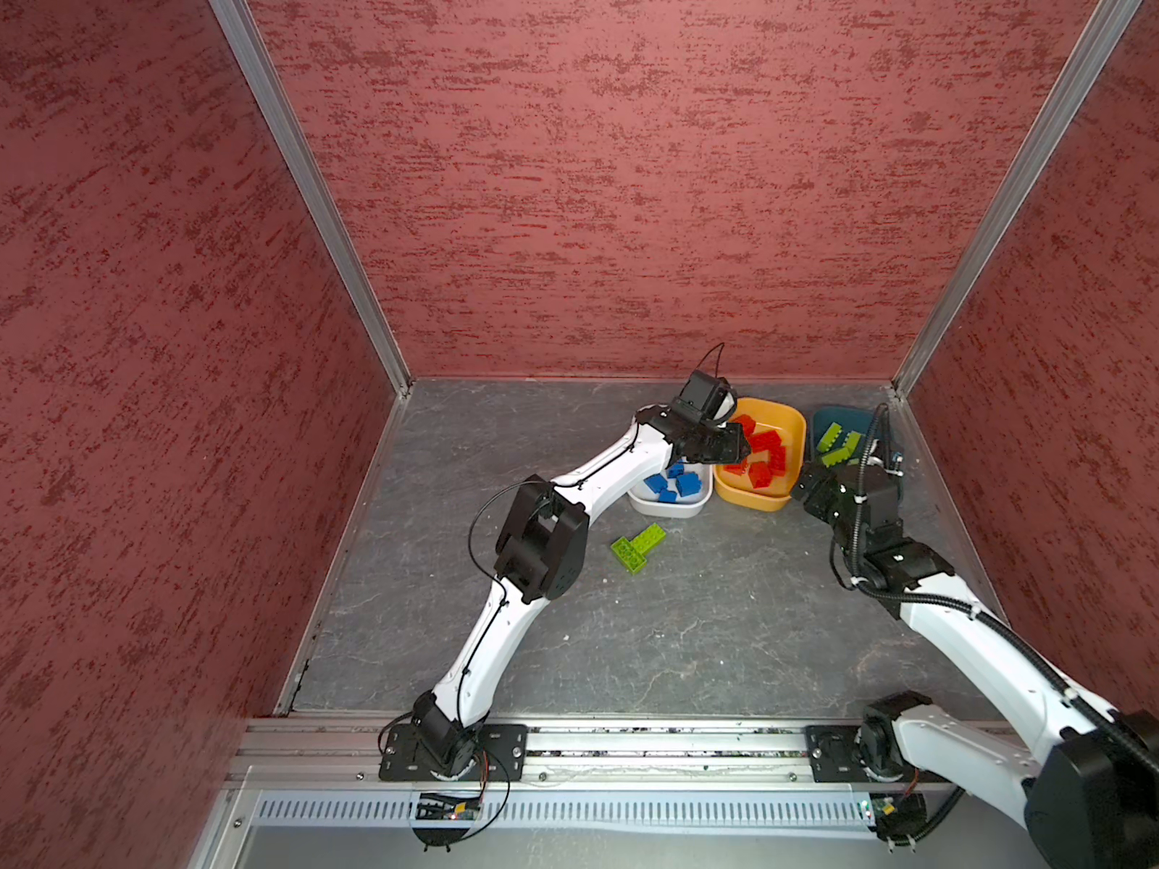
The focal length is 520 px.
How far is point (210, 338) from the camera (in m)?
0.70
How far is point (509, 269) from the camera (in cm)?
103.6
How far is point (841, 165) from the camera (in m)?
0.88
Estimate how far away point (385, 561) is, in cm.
94.4
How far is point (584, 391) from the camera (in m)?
1.23
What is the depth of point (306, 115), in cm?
83.5
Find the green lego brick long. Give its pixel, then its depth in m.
(648, 539), 0.963 m
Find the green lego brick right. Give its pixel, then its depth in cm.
(851, 445), 108.8 cm
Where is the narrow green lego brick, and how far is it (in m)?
(628, 554), 0.942 m
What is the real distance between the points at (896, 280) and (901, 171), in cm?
23.3
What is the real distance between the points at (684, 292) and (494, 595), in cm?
71.3
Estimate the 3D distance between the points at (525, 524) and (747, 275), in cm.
70.1
